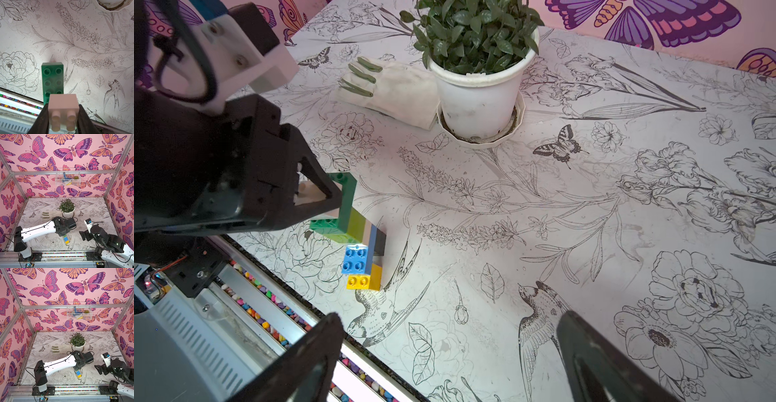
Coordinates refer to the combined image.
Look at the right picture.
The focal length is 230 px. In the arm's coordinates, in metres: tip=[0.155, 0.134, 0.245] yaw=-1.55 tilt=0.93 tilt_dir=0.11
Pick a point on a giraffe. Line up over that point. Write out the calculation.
Giraffe: at (356, 258)
Going straight down, the gripper lands at: (472, 320)
Error right in the image ~ -0.148 m
Error up in the image ~ 0.066 m
Image right, in the arm's axes = (cos(yaw), sin(yaw)) = (cos(-1.55), sin(-1.55)) = (0.021, -1.000)
Image up, in the arm's axes = (-sin(yaw), cos(yaw)) = (1.000, 0.021)
Move = error right * image right + error up * image up = -0.148 * (0.021, -1.000) + 0.066 * (1.000, 0.021) = (0.063, 0.149) m
Target = tip + move = (0.155, 0.134) + (0.063, 0.149) = (0.218, 0.283) m
Length of the move = sqrt(0.063**2 + 0.149**2) = 0.162 m
Lined up before moving (within 0.02 m)? 0.162 >= 0.02, so no
